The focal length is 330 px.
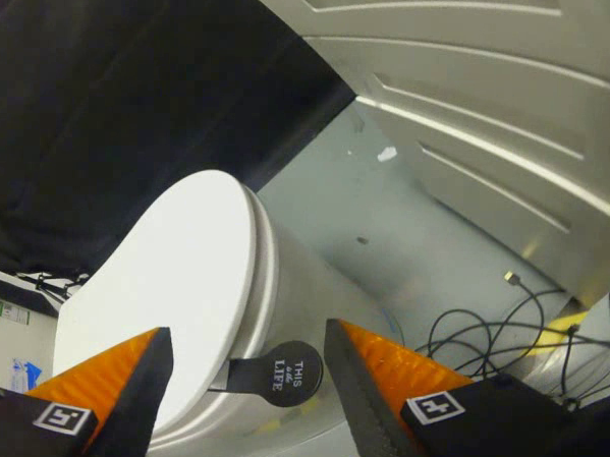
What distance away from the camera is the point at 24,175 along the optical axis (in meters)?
0.79

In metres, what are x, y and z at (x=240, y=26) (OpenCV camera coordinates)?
(-0.171, -0.710, 0.816)

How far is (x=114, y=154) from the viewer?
0.92 metres

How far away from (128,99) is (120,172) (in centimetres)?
30.2

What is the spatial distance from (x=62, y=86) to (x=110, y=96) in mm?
164

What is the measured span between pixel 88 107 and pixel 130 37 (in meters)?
0.28

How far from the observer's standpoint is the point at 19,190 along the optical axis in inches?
32.18

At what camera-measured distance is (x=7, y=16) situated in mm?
414

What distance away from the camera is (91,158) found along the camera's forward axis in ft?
2.91

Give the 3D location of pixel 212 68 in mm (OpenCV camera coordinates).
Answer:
(-274, -570, 878)

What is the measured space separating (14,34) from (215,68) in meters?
0.67

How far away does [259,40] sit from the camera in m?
0.87

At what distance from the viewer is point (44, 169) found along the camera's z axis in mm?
823

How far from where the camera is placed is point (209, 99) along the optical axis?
0.95 meters
